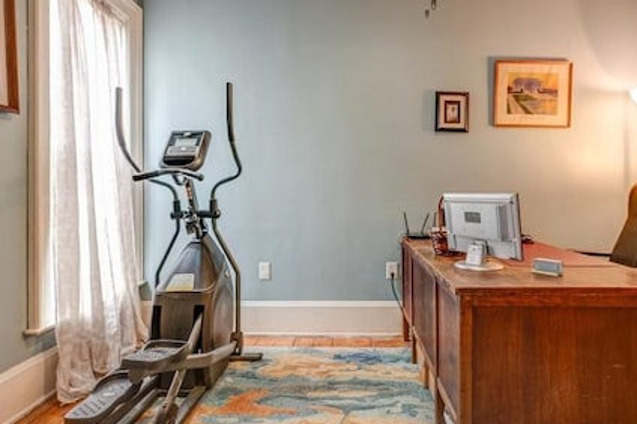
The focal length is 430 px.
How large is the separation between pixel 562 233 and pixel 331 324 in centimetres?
181

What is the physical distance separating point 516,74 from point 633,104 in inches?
34.4

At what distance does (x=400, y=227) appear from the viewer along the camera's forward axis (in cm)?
308

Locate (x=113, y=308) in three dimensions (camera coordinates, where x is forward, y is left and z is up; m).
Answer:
(2.47, 1.16, -0.55)

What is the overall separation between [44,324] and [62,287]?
0.18 metres

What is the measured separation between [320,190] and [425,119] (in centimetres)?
92

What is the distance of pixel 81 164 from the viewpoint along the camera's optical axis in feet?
7.72

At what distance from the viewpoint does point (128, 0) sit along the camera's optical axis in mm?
2945

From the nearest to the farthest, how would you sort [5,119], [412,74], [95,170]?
[5,119]
[95,170]
[412,74]

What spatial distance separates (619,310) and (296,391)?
152 cm

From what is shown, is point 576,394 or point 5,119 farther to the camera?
point 5,119

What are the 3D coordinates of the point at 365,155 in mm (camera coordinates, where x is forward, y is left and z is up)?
(3079, -351, 410)

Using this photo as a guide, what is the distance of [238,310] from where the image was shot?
8.51ft

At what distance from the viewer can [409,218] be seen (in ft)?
10.1

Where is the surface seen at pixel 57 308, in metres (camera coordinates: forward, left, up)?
(2.18, 1.29, -0.48)

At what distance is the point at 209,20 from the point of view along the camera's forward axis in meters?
3.12

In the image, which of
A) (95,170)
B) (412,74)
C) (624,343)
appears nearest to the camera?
(624,343)

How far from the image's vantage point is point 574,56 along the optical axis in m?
2.97

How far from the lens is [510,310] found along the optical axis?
1361 millimetres

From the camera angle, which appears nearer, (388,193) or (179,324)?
(179,324)

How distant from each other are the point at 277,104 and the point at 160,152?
0.94 metres

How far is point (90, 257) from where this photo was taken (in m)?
2.36

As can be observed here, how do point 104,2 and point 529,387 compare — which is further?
point 104,2
